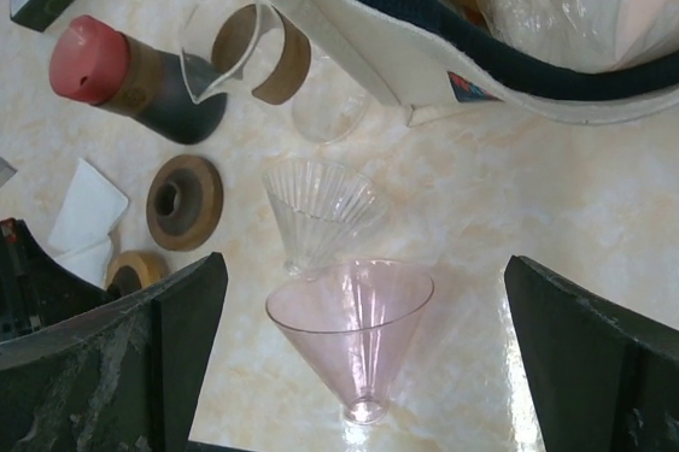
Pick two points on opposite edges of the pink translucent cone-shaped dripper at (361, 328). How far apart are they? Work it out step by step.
Physical size ≈ 12.1 cm
Edge pixels: (312, 366), (430, 276)
Size in pixels = √((430 − 312)² + (366 − 276)²) = 148 px
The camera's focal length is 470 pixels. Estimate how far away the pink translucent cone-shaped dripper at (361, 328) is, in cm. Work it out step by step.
Depth = focal length × physical size ÷ size in pixels = 470 × 12.1 ÷ 148 = 38.4 cm
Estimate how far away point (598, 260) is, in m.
0.303
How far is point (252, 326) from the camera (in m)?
0.425
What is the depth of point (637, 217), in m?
0.296
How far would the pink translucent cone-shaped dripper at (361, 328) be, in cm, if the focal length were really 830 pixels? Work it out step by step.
Depth = focal length × physical size ÷ size in pixels = 830 × 12.1 ÷ 148 = 67.9 cm
